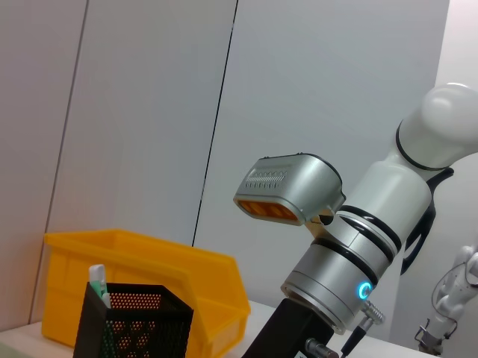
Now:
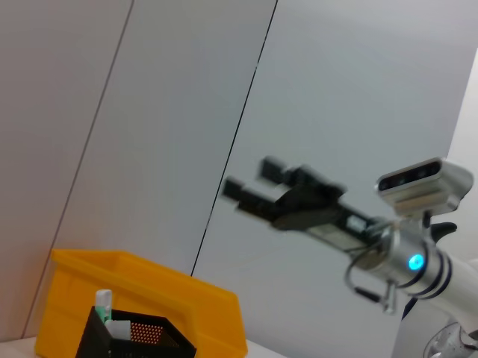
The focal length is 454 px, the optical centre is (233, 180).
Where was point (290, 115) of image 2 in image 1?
[271, 75]
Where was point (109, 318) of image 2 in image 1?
[105, 292]
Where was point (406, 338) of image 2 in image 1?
[414, 285]
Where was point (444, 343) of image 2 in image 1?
[451, 285]
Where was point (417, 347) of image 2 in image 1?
[425, 292]
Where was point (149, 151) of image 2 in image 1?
[132, 127]
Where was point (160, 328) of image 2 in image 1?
[159, 296]
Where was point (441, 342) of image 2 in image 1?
[448, 285]
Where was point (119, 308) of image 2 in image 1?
[116, 281]
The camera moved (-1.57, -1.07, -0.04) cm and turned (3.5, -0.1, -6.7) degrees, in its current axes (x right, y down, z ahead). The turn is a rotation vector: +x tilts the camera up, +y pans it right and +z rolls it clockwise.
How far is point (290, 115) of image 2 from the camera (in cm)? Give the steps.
Same point in image 1: (271, 75)
Lens distortion: small
With the camera's turn undone = (271, 75) rotated by (-3.5, 0.1, 6.7) degrees = (282, 109)
Parallax in x = 282 - 290 = -8 px, too small to triangulate
Depth ≈ 93.2 cm
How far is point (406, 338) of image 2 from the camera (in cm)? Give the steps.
Same point in image 1: (414, 285)
Lens distortion: small
With the camera's turn undone = (414, 285) rotated by (-3.5, 0.1, 6.7) degrees = (403, 336)
Parallax in x = 403 - 406 = -3 px, too small to triangulate
Depth ≈ 228.3 cm
